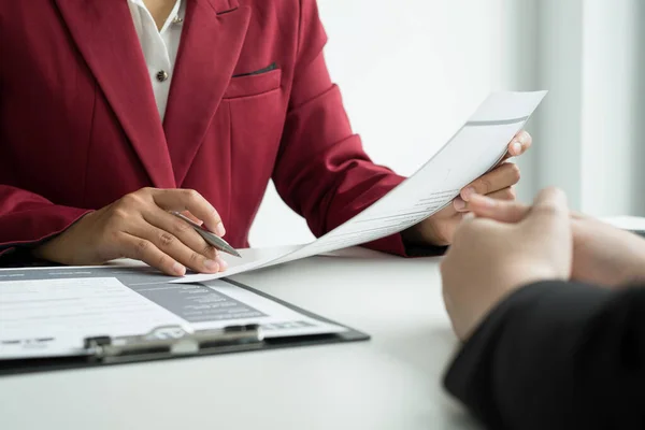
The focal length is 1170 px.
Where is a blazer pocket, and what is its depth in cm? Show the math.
Location: (254, 83)
Endpoints: (224, 92), (281, 74)
Span in pixels = sqrt((281 - 224)^2 + (92 - 74)^2) = 60 px
Actual span ≈ 5.7 cm
Distance = focal length * actual span / span in pixels = 1170 * 5.7 / 60 = 111.2 cm
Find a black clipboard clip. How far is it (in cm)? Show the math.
Location: (170, 343)
Endpoints: (86, 352), (262, 334)
Span in pixels = sqrt((262 - 86)^2 + (352 - 334)^2) = 177 px
Actual span ≈ 8.9 cm
Distance = focal length * actual span / span in pixels = 1170 * 8.9 / 177 = 58.8 cm
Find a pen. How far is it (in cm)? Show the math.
Location: (210, 237)
Endpoints: (171, 212), (241, 256)
Span in pixels = sqrt((241 - 171)^2 + (256 - 212)^2) = 83 px
Actual span ≈ 5.7 cm
Distance = focal length * actual span / span in pixels = 1170 * 5.7 / 83 = 80.3 cm
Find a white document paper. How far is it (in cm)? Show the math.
Location: (419, 185)
Endpoints: (171, 282), (545, 95)
Span in pixels = sqrt((545 - 171)^2 + (282 - 95)^2) = 418 px
Actual span ≈ 27.1 cm
Distance = focal length * actual span / span in pixels = 1170 * 27.1 / 418 = 75.9 cm
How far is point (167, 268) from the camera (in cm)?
78.7
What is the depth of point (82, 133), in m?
1.031
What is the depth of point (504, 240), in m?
0.561
